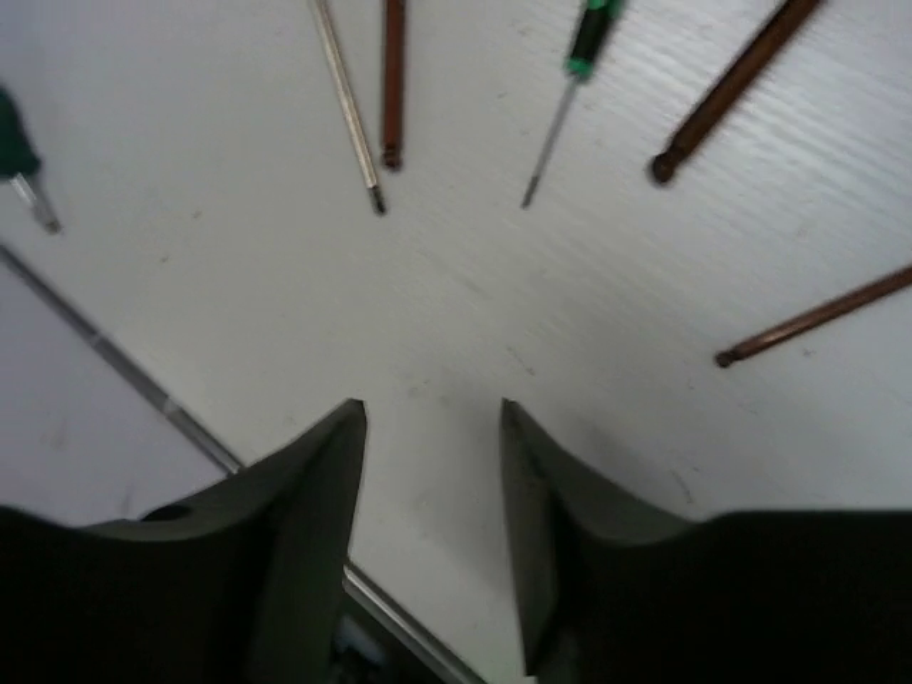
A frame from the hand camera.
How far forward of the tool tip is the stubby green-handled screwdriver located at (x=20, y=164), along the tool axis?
0.192 m more.

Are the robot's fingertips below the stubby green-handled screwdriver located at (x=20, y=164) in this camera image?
Yes.

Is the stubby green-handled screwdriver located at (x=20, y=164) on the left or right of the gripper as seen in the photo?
I'm going with left.

